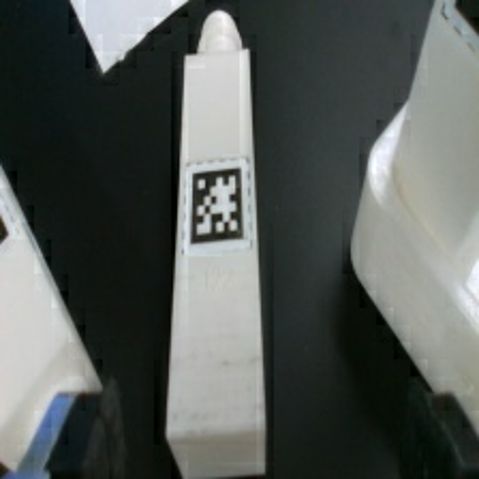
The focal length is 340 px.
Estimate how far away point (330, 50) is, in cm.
20.0
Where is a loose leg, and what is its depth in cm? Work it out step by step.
Position in the image: (217, 257)
Edge pixels: (175, 242), (256, 245)
Size in pixels = sqrt((256 - 175)^2 + (245 - 242)^2) = 81 px
True size ≈ 2.9 cm
Distance from the camera = focal length * true size / size in pixels = 340 * 2.9 / 81 = 12.2 cm
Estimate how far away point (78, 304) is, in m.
0.153
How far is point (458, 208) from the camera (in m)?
0.110
